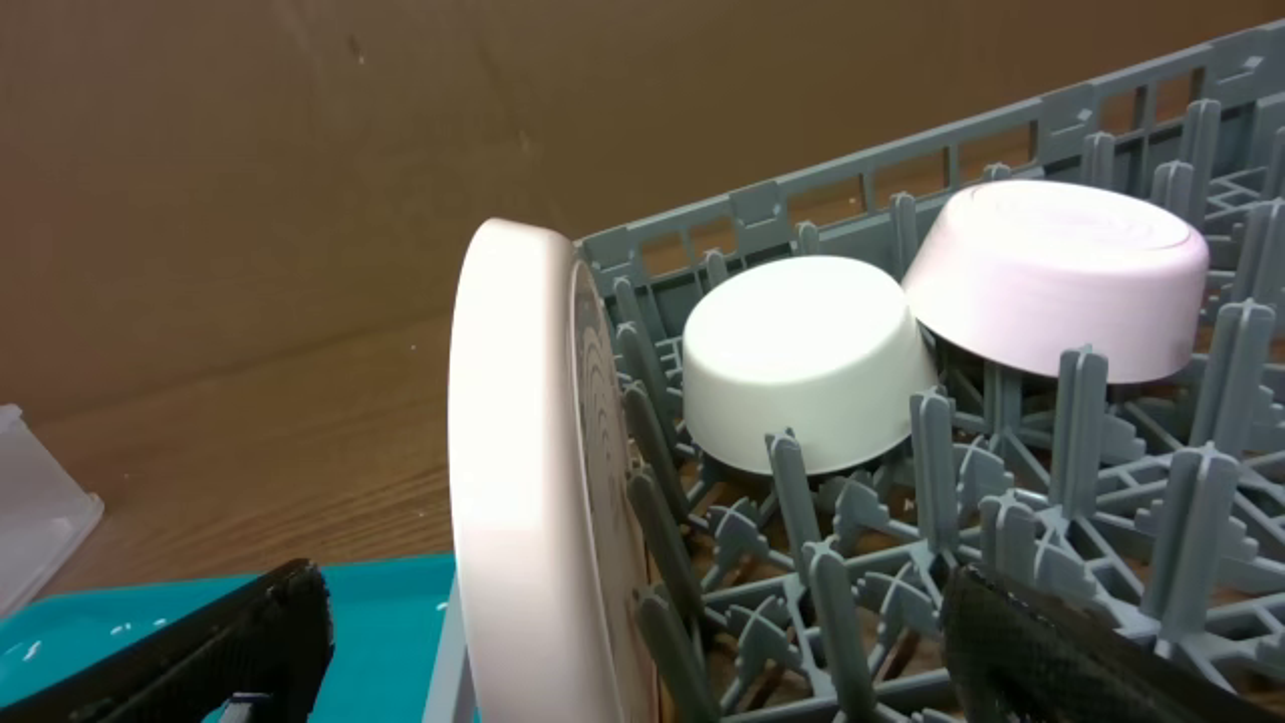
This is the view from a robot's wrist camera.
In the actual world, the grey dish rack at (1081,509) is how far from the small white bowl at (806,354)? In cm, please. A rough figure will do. 12
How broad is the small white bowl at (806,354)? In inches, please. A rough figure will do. 4
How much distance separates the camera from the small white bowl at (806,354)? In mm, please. 259
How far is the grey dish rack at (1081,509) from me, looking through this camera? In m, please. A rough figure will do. 0.25
